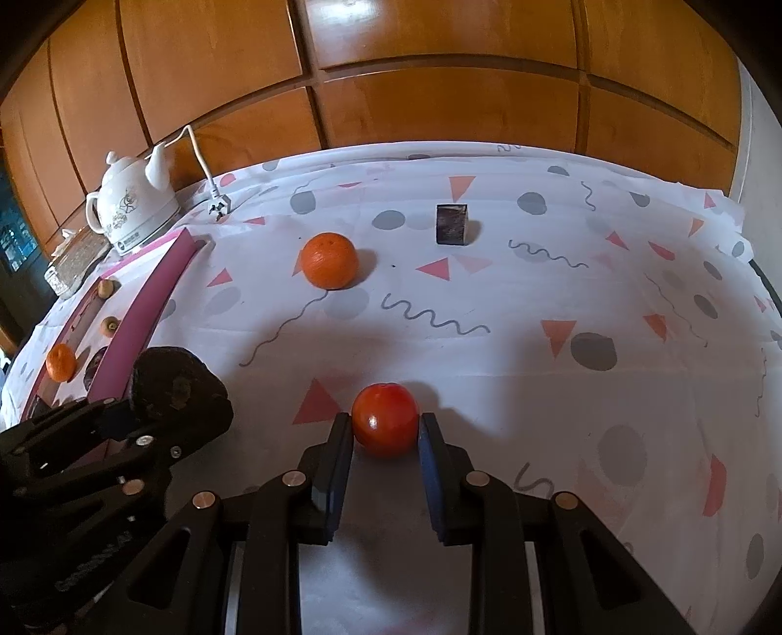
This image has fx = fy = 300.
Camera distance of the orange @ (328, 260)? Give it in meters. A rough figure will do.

0.19 meters.

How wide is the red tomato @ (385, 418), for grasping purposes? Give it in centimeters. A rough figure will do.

3 centimeters.

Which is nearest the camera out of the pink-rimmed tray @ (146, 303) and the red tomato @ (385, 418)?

The red tomato.

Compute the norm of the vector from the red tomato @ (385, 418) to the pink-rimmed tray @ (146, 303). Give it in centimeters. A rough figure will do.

22 centimeters.

